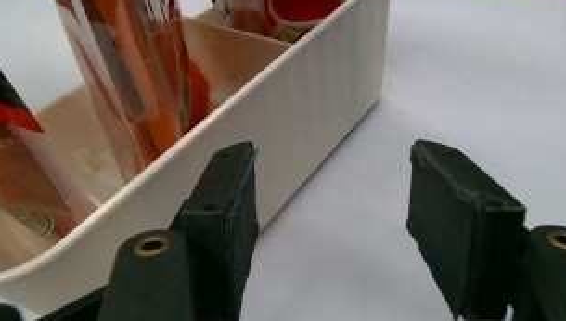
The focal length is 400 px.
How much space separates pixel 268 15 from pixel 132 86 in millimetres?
123

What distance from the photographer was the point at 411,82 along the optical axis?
0.913ft

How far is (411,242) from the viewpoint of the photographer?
0.639ft

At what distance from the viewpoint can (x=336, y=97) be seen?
209mm

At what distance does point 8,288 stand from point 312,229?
0.434 ft

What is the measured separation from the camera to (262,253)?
0.672ft

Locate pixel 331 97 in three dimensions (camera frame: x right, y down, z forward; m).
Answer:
(0.025, -0.032, 0.203)

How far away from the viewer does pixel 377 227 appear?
0.668 feet

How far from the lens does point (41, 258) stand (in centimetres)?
11.0

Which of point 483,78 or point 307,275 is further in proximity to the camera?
point 483,78

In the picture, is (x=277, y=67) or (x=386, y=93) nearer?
(x=277, y=67)

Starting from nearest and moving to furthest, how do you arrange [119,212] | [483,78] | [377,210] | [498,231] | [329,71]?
[498,231]
[119,212]
[329,71]
[377,210]
[483,78]

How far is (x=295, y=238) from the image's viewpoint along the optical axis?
0.207 m

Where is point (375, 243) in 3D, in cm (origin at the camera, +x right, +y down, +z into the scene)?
(4.6, 4.1, 19.7)

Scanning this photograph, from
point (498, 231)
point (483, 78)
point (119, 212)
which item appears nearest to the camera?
point (498, 231)

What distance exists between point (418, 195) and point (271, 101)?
83mm

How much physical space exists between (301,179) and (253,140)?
61mm

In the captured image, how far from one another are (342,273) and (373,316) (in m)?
0.024

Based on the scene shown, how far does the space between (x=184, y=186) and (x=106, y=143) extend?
160 millimetres

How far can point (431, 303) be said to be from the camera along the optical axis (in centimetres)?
17.4

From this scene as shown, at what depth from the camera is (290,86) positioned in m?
0.168

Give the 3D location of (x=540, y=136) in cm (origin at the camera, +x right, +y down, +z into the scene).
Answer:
(15.0, -1.4, 22.7)

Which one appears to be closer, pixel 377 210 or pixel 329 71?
pixel 329 71
